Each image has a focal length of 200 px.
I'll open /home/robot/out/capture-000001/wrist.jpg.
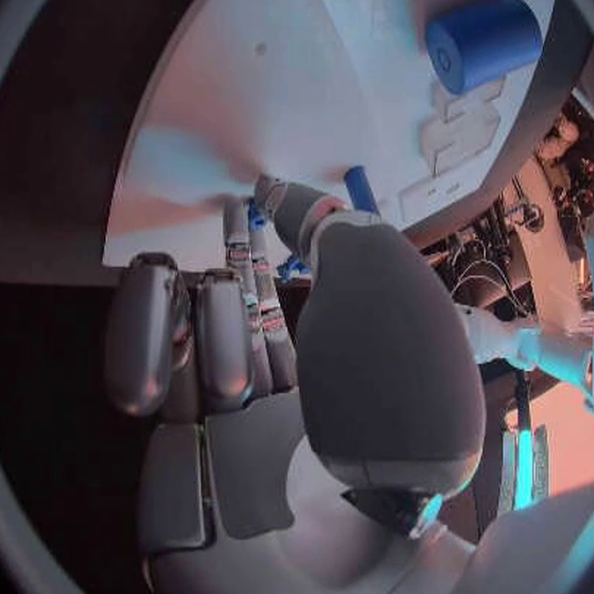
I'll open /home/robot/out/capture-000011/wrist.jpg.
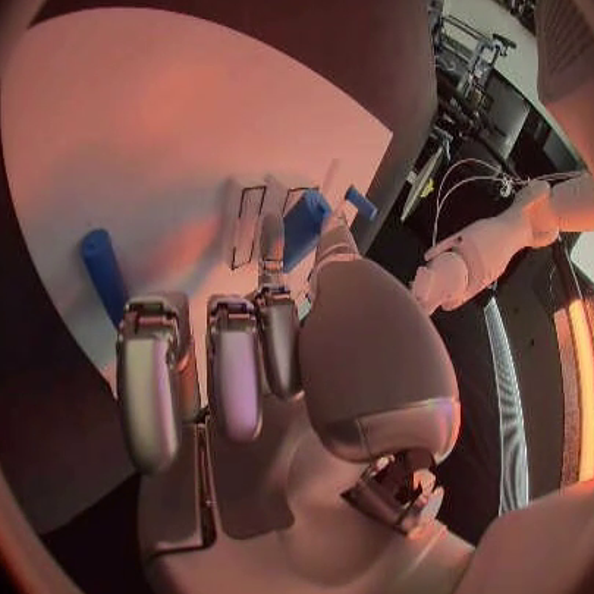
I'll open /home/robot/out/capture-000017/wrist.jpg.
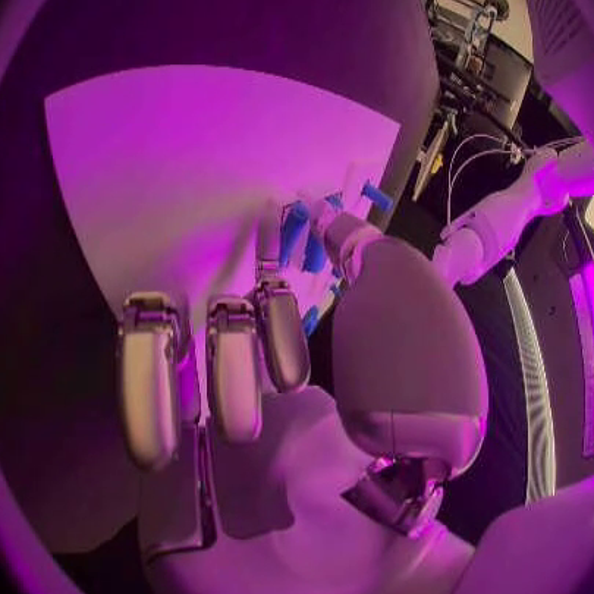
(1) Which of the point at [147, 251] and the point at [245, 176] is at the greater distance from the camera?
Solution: point at [245, 176]
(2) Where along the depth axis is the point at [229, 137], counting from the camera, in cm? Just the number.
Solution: 8.4
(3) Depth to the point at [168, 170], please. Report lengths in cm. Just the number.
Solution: 7.0
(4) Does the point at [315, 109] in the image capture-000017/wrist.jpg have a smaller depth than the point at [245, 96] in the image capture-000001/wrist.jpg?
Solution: No.
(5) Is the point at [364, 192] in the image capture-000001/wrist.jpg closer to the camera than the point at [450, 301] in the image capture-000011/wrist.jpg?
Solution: Yes.
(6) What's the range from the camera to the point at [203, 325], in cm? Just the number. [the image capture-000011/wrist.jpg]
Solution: 17.5
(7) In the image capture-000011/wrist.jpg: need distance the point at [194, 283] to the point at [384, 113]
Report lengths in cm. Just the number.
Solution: 27.1
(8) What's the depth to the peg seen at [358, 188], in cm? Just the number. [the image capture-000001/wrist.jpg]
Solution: 12.1
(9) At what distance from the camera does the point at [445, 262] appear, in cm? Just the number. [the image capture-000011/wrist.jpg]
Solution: 30.8
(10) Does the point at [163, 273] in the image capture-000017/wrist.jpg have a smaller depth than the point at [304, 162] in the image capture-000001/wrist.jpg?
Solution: Yes.
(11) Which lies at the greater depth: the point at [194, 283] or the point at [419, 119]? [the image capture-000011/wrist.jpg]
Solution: point at [419, 119]
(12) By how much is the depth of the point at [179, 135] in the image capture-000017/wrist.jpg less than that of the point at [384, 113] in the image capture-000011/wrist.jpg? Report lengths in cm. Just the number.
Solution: 13.1
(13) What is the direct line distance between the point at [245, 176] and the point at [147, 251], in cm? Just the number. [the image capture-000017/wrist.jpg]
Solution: 6.5
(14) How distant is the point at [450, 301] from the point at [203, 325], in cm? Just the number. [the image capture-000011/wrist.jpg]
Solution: 40.8
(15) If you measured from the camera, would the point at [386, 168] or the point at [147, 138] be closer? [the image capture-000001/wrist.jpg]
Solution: point at [147, 138]
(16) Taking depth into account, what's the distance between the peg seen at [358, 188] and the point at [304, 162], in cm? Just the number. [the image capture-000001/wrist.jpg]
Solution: 4.0
